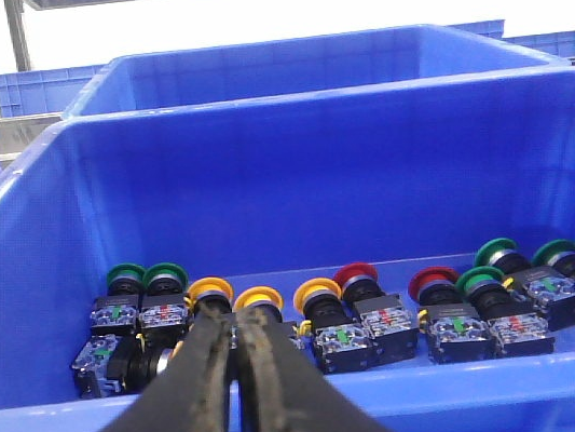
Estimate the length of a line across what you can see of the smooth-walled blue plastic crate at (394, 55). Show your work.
True span ~ 42.6 cm
Edge pixels: (81, 90), (508, 45)
Span in pixels = sqrt((508 - 81)**2 + (90 - 45)**2) = 429 px
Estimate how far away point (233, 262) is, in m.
0.467
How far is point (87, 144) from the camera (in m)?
0.413
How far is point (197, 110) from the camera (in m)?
0.410
